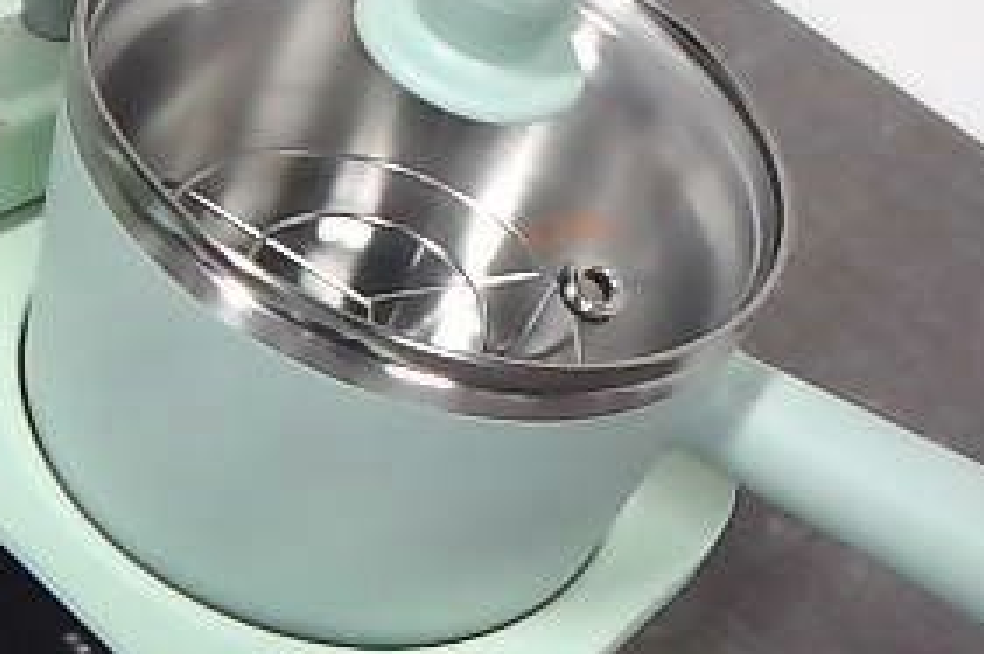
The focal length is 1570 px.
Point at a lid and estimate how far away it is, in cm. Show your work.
Location: (411, 138)
Edge pixels: (75, 121), (780, 176)
Apparent size = sqrt((780 - 75)**2 + (176 - 121)**2) = 707 px
True size ~ 15.2 cm
Distance = focal length * true size / apparent size = 1570 * 15.2 / 707 = 33.8 cm
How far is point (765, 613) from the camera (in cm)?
47.2
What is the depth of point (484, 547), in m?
0.330
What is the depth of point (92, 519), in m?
0.351
